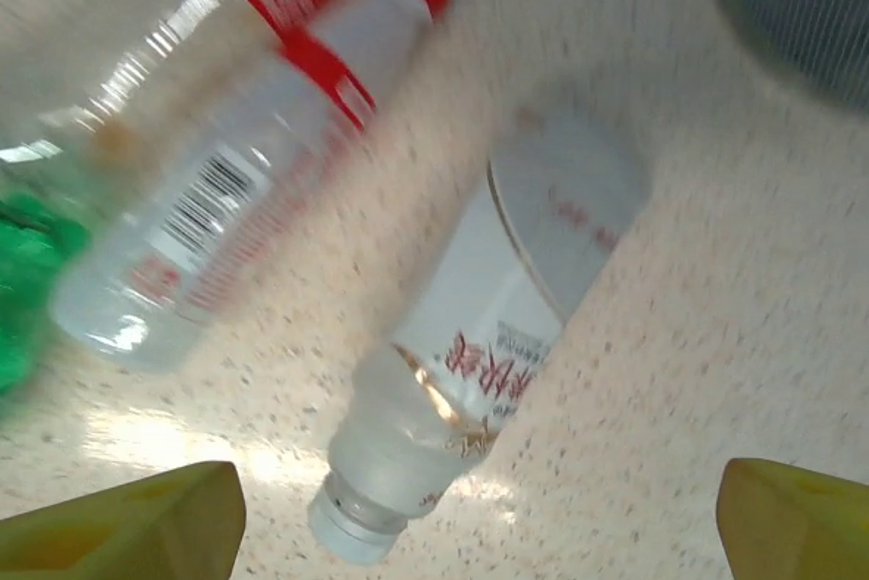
the white bottle at (138, 300) ahead of fingertips along the gripper's axis ... 11.7 centimetres
required lateral move for the white bottle at (138, 300) ... left
